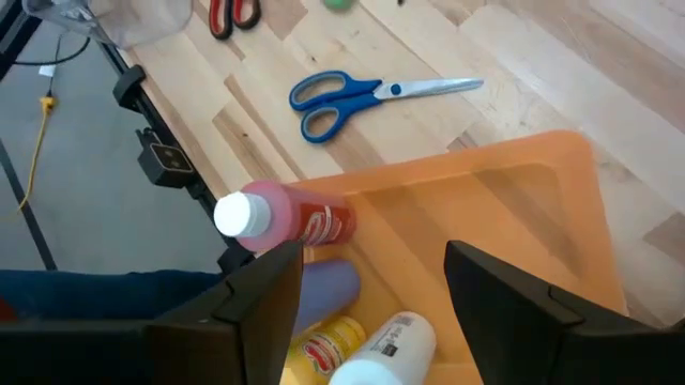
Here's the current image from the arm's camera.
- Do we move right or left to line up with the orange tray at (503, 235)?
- Right.
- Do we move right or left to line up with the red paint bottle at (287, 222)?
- Left.
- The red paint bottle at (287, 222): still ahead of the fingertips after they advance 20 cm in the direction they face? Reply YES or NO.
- NO.
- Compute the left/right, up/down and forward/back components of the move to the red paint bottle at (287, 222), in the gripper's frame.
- Left 4.8 cm, down 4.2 cm, forward 11.3 cm.
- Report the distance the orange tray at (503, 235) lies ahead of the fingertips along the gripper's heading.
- 17.9 cm.
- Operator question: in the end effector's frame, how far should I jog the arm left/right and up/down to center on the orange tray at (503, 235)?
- Right 12.9 cm, down 8.5 cm.
